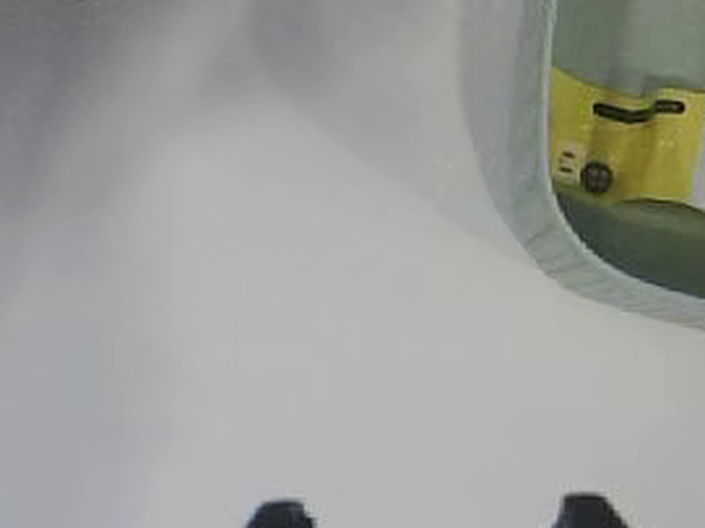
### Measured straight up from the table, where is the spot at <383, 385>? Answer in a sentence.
Its height is 0 mm.

